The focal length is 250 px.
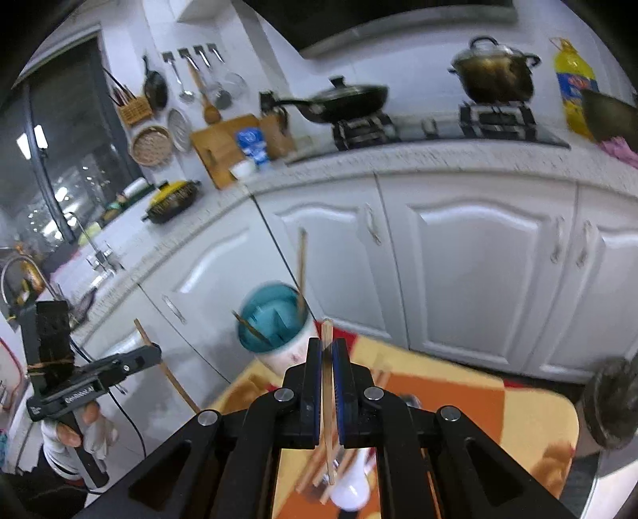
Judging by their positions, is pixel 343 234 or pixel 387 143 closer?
pixel 387 143

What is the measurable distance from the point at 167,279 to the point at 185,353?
0.774ft

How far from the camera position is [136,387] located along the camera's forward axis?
523 mm

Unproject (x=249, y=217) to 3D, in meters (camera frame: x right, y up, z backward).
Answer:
(-0.242, 0.219, -0.778)

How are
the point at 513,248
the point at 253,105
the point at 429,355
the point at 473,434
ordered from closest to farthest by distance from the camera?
the point at 473,434 → the point at 513,248 → the point at 429,355 → the point at 253,105

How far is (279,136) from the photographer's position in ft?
3.037

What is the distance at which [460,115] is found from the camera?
49.6cm

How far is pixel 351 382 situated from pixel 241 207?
769 millimetres

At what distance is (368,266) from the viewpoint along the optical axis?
0.706m

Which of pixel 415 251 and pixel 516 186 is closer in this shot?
pixel 516 186

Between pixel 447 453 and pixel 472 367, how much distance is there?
882mm

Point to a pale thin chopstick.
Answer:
(327, 399)

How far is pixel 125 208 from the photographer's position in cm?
84.9

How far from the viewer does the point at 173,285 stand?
608 mm

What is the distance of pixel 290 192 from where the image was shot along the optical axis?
670 millimetres

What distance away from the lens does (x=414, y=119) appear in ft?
2.519

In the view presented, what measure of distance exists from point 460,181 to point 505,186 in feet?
0.307

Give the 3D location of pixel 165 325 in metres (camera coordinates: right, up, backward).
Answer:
(-0.450, -0.123, -0.600)
